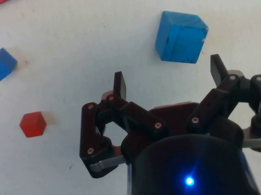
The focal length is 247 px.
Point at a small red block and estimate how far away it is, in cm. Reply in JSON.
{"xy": [32, 123], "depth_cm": 39.7}
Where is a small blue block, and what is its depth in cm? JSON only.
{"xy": [6, 63], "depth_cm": 33.3}
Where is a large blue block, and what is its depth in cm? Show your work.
Position in the image: (180, 37)
Edge pixels: (178, 61), (185, 13)
Apparent size = sqrt((185 - 178)**2 + (61 - 13)**2) = 49 px
Actual size ~ 6.5 cm
Distance from the camera = focal length * actual size / apparent size = 247 * 6.5 / 49 = 32.8 cm
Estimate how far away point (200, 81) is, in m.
0.40
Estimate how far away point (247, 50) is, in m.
0.37
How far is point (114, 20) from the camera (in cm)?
33.2
